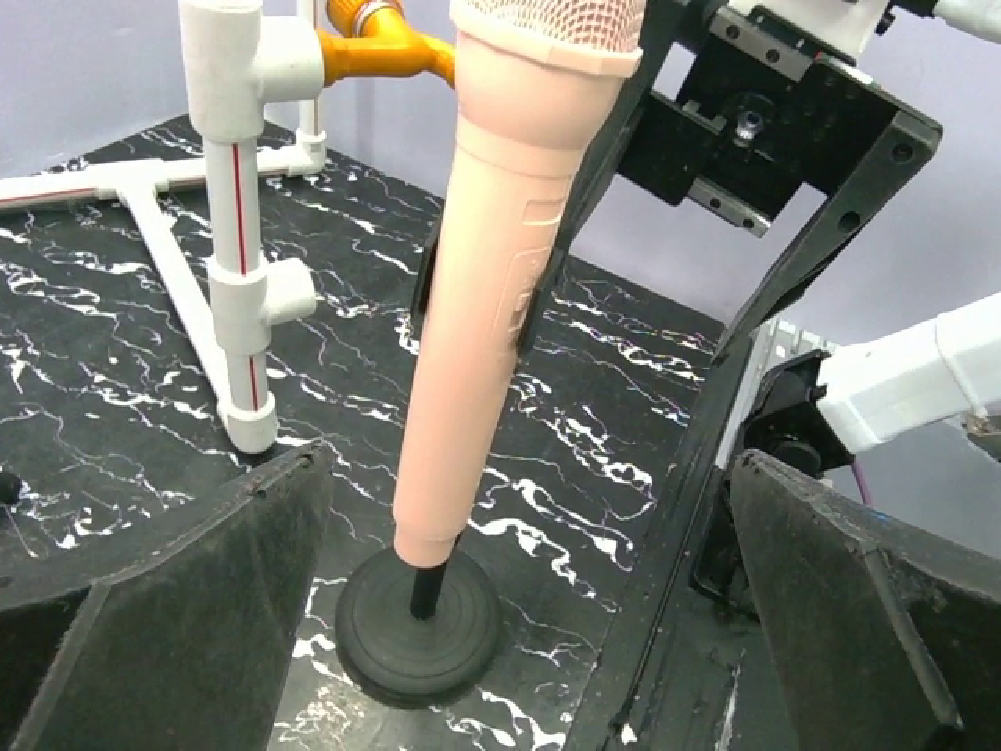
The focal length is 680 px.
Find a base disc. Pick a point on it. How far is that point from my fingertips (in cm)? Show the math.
Where the fingertips would meet: at (529, 462), depth ≈ 14.9 cm
Base disc: at (416, 661), depth ≈ 41.6 cm
Forward = object depth − fingertip depth = 41.6 − 14.9 = 26.7 cm
Right of the fingertips ≈ -7.4 cm
Down from the fingertips ≈ 15.5 cm
Distance = √(forward² + right² + down²) = √(26.7² + (-7.4)² + 15.5²) = 31.7 cm
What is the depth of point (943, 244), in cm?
66.2
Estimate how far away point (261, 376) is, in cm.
45.6
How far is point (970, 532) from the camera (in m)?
0.62
